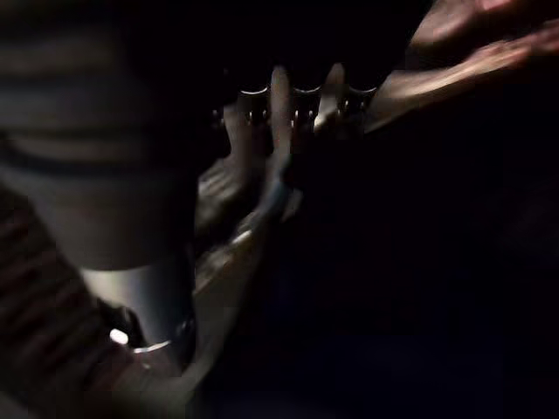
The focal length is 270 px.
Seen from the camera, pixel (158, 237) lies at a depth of 7 cm.
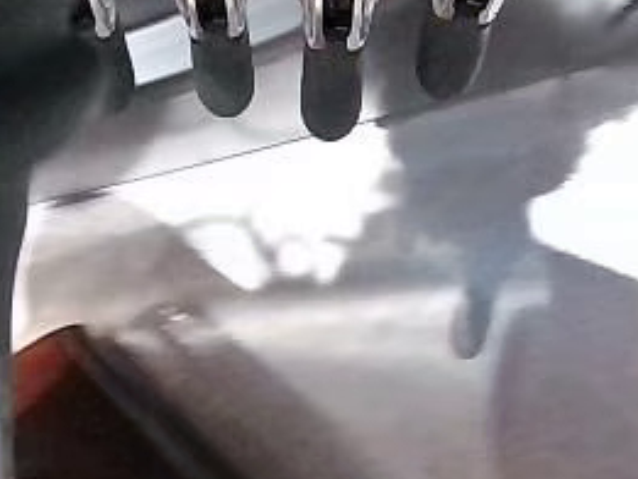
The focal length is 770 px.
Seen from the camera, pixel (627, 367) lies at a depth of 48 cm.
